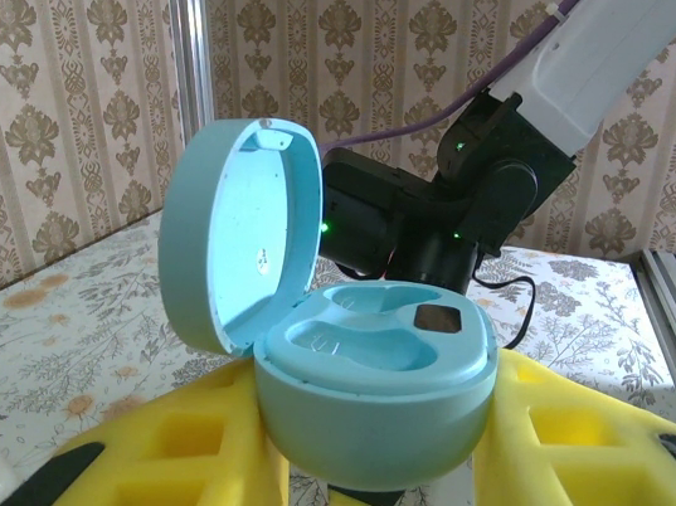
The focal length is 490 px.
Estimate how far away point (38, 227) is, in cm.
60.8
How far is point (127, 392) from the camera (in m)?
0.412
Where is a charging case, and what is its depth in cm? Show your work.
Pixel: (375, 373)
Endpoints: (175, 170), (460, 462)
Span in the image = sqrt((460 - 175)^2 + (462 - 170)^2) = 408 px
Actual span ≈ 6.2 cm
Distance from the camera = focal length * actual span / span in the image = 490 * 6.2 / 408 = 7.4 cm
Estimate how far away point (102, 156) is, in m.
0.691
